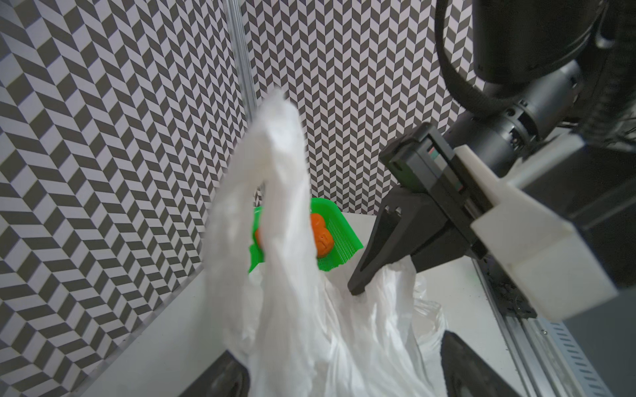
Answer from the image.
1. Lateral offset, tool tip to the green basket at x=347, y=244? A rough figure will do. Tell me briefly.
3 cm right, approximately.
2. how far in front of the tool tip is the green basket, along the approach
A rough figure will do. Tell me briefly.
It's 38 cm.
